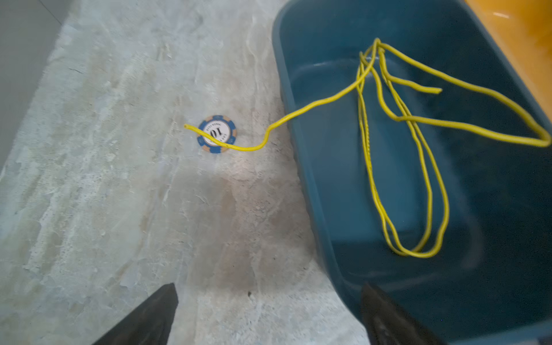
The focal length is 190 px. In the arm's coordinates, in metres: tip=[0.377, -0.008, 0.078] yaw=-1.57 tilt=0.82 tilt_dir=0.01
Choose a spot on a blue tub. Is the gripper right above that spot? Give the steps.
Blue tub: pixel (328, 191)
Where the gripper would land: (265, 281)
Offset right in the picture ≈ 0.057 m
Offset up in the picture ≈ 0.068 m
Picture right, in the arm's axes = (cos(yaw), sin(yaw)) = (cos(-1.57), sin(-1.57)) = (0.001, -1.000)
Picture up, in the arm's axes = (-sin(yaw), cos(yaw)) = (1.000, 0.001)
Move = offset right × picture right + offset up × picture up = 0.057 × (0.001, -1.000) + 0.068 × (1.000, 0.001) = (0.068, -0.057) m
New position = tip + move = (0.377, -0.008) + (0.068, -0.057) = (0.445, -0.065) m
Distance to move = √(0.068² + (-0.057)²) = 0.089 m
Lined up (within 0.02 m)? 0.089 ≥ 0.02, so no
